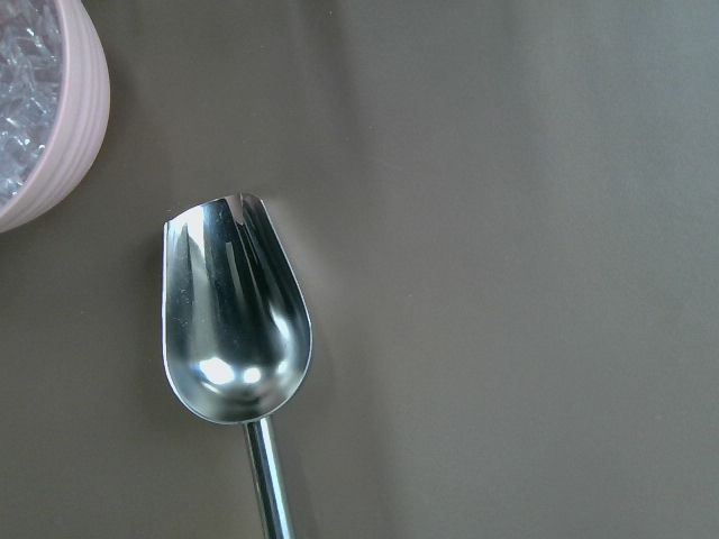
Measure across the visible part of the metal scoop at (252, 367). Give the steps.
Actual size ≈ 9.3 cm
Opposite edges: (164, 367), (308, 367)
Size in the image = 308 − 164 = 144 px
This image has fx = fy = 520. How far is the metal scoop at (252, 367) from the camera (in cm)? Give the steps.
Depth = focal length × actual size ÷ size in the image = 520 × 9.3 ÷ 144 = 33.6 cm
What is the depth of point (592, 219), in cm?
32.7
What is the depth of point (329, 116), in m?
0.345
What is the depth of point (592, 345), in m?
0.330
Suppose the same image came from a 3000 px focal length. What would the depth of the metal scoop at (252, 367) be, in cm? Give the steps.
Depth = focal length × actual size ÷ size in the image = 3000 × 9.3 ÷ 144 = 193.8 cm
